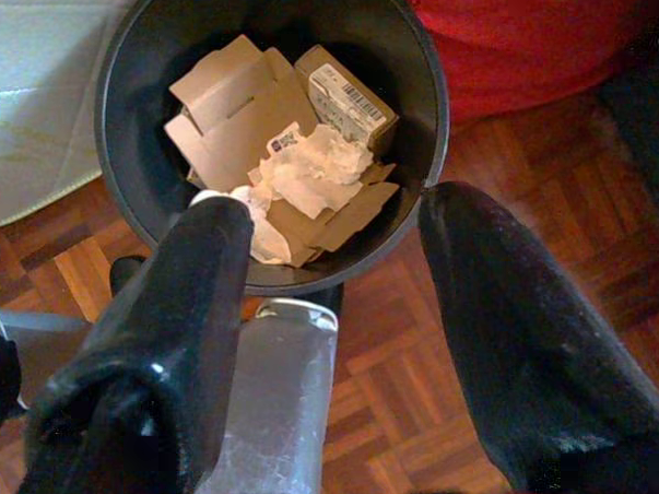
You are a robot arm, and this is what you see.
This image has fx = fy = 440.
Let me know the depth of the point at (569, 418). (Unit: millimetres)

Approx. 57 mm

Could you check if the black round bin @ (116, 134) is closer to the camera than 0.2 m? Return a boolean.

False

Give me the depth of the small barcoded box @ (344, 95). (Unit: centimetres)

Approx. 46.9 cm

